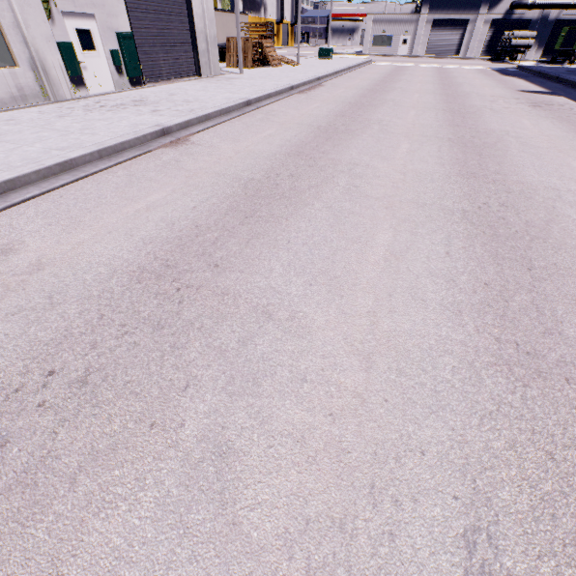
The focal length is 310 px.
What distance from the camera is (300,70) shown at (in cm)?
2261

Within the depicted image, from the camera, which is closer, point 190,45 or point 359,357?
point 359,357

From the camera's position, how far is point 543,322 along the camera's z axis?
9.89 ft

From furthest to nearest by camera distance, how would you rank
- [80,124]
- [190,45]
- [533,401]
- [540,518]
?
1. [190,45]
2. [80,124]
3. [533,401]
4. [540,518]

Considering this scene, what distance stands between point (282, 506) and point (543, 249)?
447cm

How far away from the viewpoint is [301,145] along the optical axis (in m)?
7.83

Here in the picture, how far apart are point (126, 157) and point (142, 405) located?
6.17 metres

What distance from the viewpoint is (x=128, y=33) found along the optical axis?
43.3 feet

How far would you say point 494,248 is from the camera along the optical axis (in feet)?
13.4

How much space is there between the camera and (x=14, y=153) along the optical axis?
608 cm

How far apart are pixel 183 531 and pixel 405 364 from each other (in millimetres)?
1931

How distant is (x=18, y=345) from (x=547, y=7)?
6548 cm

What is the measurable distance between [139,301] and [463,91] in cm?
2067

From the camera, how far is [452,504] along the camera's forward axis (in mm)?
1821

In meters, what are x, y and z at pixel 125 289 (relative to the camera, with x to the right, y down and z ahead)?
(-1.74, 0.02, 3.32)

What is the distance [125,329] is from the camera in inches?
113

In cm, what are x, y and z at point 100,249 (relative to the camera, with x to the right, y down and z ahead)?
(-236, -48, 391)

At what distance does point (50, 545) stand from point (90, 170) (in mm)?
6154

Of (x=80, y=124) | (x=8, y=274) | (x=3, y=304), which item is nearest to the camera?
(x=3, y=304)

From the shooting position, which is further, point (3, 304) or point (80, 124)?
point (80, 124)

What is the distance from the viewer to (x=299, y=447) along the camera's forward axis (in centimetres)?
206

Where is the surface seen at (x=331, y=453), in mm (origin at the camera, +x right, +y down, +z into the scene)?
(290, 1092, 2035)

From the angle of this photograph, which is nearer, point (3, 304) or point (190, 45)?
point (3, 304)
